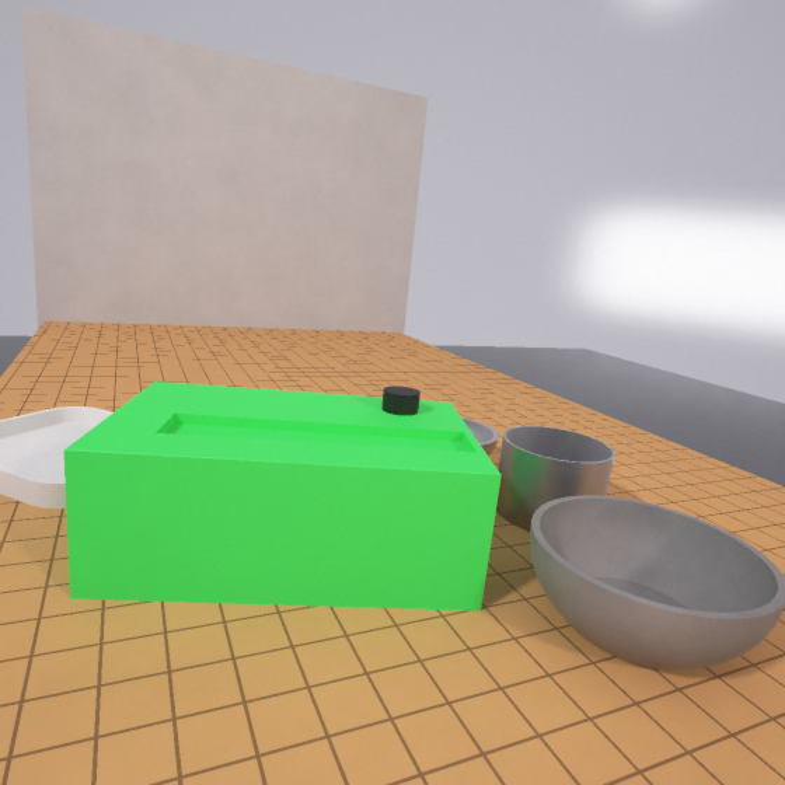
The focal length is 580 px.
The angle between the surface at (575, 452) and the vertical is 1 degree.
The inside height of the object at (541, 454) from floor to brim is 5 centimetres.
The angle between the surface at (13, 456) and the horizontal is 0 degrees.
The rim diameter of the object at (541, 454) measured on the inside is 7 centimetres.
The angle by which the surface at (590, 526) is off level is 72 degrees.
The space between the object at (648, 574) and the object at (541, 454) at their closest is 3 centimetres.
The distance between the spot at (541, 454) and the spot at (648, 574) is 13 centimetres.
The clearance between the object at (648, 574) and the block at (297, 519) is 2 centimetres.
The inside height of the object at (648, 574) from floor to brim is 4 centimetres.
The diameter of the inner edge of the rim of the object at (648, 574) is 11 centimetres.
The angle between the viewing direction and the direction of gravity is 76 degrees.
